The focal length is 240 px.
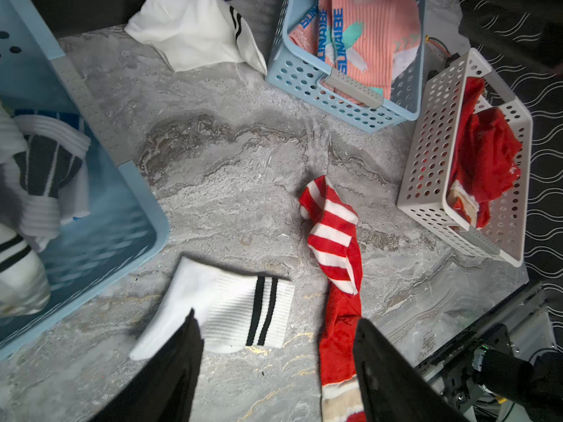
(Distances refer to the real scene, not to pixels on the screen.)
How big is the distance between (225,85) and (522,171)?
539mm

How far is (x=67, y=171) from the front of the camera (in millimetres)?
178

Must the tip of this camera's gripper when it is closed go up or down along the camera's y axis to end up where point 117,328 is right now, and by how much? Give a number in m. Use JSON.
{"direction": "down", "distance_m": 0.060}

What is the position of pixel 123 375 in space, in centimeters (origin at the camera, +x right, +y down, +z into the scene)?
(-15.0, 14.6, 23.0)

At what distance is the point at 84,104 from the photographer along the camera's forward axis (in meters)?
0.161

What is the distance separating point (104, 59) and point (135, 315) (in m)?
0.251

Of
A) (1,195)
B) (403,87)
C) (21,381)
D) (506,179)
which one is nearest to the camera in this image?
(1,195)

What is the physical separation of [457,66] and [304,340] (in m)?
0.484

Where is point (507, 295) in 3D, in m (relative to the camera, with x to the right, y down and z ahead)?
(0.475, 0.166, 0.510)

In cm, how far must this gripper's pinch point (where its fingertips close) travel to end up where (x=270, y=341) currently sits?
20.5

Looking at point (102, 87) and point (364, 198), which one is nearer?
point (102, 87)

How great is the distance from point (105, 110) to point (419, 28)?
38.9 cm

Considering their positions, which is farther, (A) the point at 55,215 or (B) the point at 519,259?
(B) the point at 519,259

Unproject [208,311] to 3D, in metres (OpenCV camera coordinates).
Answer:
(-0.078, 0.099, 0.255)

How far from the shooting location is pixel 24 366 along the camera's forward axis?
20.2cm

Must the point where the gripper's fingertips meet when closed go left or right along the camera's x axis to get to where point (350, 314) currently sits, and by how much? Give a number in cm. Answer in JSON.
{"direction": "right", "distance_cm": 9.6}

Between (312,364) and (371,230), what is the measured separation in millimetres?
195

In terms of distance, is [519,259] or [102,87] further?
[519,259]

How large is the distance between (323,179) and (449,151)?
0.638 ft

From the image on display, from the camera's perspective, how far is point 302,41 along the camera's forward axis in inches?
12.90

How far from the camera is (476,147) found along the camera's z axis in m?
0.372

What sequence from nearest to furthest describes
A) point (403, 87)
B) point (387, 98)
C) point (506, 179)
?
point (387, 98)
point (403, 87)
point (506, 179)

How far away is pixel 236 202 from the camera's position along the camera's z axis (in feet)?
0.946

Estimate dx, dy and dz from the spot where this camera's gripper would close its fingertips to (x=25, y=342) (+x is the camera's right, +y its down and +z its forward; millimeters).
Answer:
(-151, 27, 45)

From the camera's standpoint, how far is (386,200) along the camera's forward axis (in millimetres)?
391

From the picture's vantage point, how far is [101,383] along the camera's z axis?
22.2 centimetres

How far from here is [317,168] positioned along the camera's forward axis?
34.1 cm
